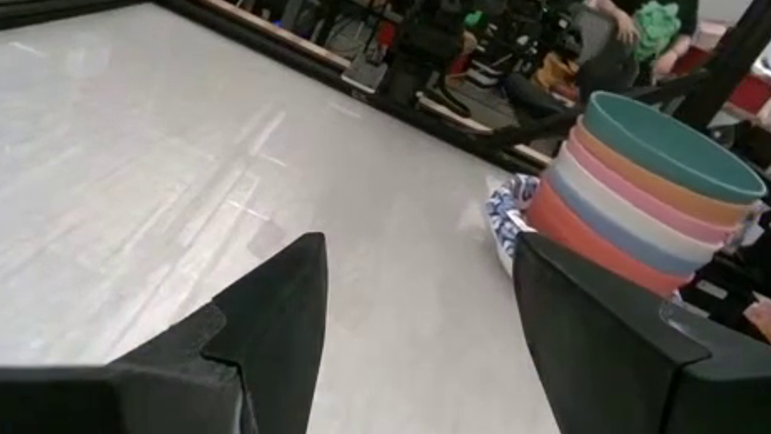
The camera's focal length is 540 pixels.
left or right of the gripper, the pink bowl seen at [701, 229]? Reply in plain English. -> Right!
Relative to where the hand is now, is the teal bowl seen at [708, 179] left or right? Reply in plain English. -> Right, judging by the image.
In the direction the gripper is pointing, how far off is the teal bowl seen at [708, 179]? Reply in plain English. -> Something like 285mm.
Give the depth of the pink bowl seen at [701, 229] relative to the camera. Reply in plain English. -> Roughly 423mm from the viewpoint.
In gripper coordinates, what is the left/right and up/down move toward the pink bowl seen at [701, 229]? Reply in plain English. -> The in-plane displacement from the gripper axis to the pink bowl seen at [701, 229] amounts to 250mm to the right and 138mm down.
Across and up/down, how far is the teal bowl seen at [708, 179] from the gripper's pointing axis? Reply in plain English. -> It's 247mm to the right and 96mm down in the gripper's frame.
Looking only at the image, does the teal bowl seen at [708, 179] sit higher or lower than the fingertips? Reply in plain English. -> In the image, the teal bowl seen at [708, 179] appears higher than the fingertips.
